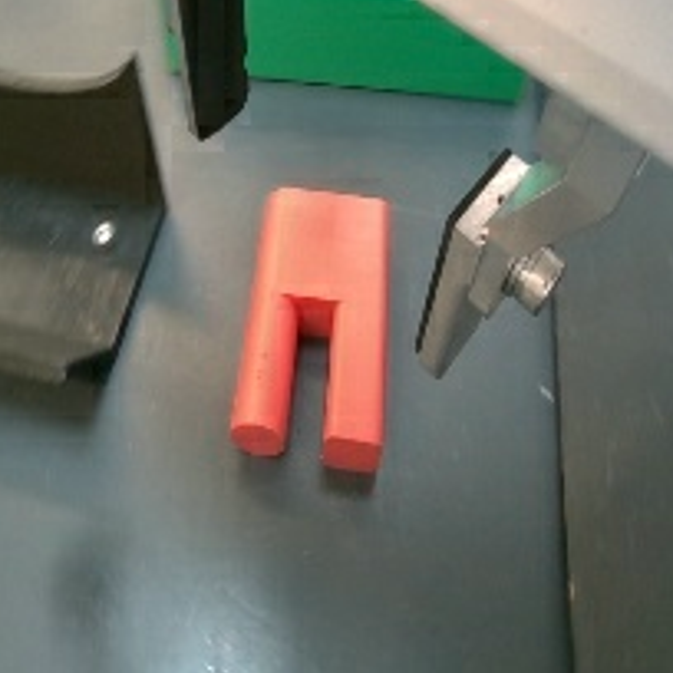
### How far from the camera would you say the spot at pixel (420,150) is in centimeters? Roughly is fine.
The depth is 31 cm.

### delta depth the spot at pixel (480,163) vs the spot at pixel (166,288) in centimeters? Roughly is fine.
Close to 5 cm.

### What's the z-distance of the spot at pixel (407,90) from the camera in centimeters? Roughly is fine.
33 cm.

